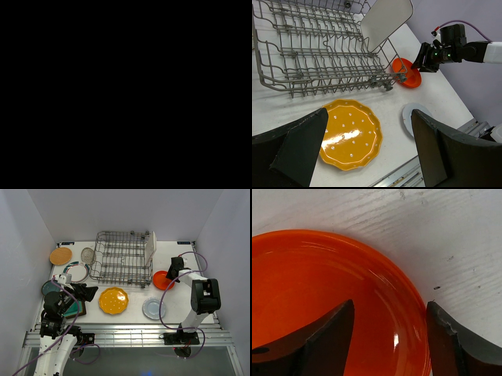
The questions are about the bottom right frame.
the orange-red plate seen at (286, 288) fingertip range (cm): 7
